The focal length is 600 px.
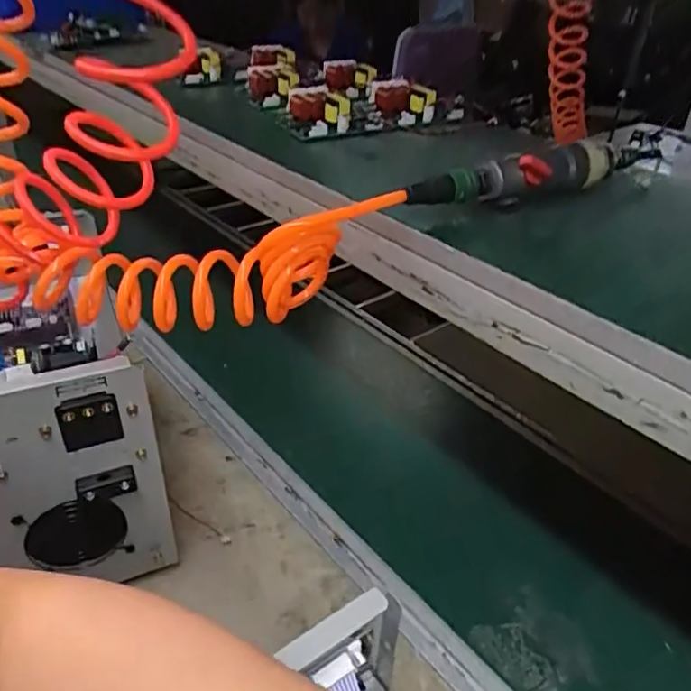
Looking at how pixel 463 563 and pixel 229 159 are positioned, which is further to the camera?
pixel 463 563

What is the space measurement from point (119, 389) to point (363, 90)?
524 millimetres

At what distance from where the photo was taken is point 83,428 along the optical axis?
0.514 m

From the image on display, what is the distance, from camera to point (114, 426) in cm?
52.6

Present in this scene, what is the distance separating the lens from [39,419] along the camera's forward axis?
489mm

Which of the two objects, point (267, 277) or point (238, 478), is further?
point (238, 478)

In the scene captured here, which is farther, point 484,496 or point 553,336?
point 484,496

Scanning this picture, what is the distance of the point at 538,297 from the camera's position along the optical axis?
15.38 inches

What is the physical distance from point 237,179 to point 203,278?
233 mm

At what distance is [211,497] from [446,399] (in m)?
0.403

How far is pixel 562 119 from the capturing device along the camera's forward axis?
1.152 m

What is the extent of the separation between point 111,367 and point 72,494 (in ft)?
0.426

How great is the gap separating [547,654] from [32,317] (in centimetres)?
66.8

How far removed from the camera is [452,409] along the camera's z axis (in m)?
0.974

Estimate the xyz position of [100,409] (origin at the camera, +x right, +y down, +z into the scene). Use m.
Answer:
(-0.208, 0.054, 0.511)

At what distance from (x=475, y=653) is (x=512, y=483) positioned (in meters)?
0.410

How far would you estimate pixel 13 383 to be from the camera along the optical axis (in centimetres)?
47.6

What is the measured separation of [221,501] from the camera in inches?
30.03

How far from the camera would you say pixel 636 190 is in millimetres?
529

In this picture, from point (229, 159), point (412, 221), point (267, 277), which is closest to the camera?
point (267, 277)

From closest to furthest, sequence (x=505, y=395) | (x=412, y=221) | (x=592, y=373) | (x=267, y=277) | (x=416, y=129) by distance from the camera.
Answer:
(x=592, y=373)
(x=267, y=277)
(x=412, y=221)
(x=416, y=129)
(x=505, y=395)

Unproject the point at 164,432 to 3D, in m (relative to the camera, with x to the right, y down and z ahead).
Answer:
(-0.244, 0.117, 0.814)

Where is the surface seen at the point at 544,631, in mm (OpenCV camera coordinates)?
(204, 293, 619)
